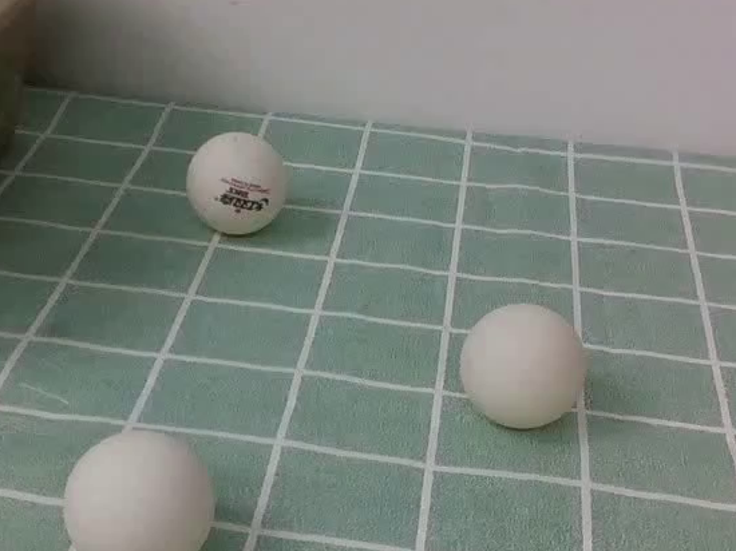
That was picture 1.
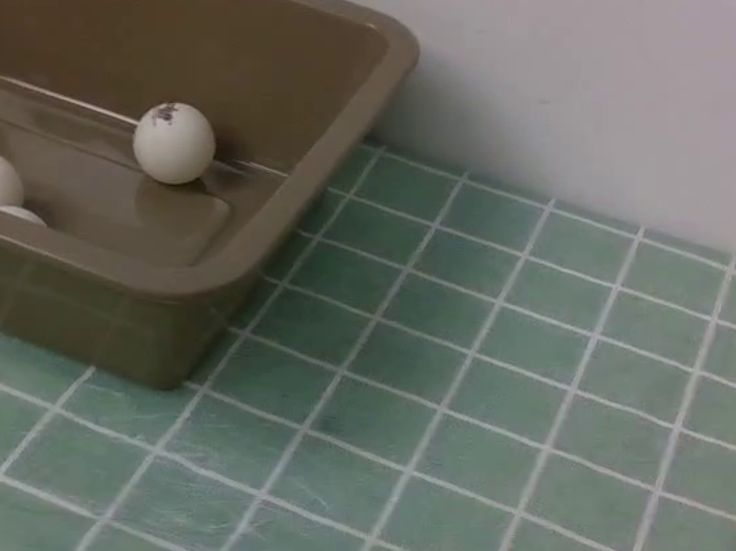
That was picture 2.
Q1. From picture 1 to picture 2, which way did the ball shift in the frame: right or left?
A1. left

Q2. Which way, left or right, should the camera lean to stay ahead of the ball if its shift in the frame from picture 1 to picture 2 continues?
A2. left

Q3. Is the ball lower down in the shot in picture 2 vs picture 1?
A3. no

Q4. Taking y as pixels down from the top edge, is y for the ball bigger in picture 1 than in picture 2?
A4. yes

